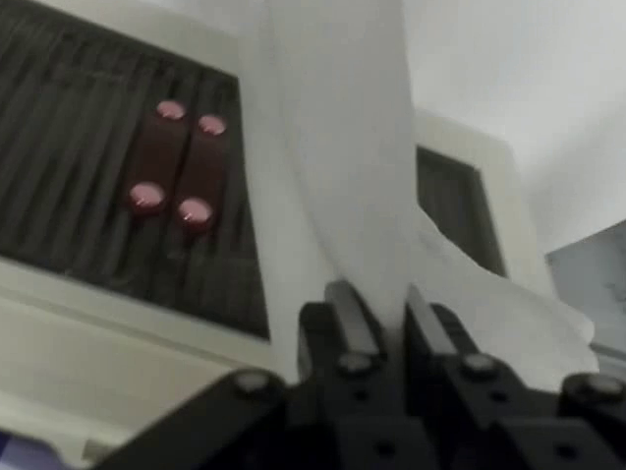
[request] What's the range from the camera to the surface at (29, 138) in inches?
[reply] Measured from the camera, the surface at (29, 138) is 13.6 inches away.
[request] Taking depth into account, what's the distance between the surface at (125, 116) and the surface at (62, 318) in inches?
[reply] The surface at (125, 116) and the surface at (62, 318) sit about 5.8 inches from each other.
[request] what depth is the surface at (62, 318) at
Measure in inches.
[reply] Along the camera's viewing axis, the surface at (62, 318) is 10.9 inches out.
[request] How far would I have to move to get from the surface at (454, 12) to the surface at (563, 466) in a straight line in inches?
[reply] The real-world distance between the surface at (454, 12) and the surface at (563, 466) is approximately 16.9 inches.
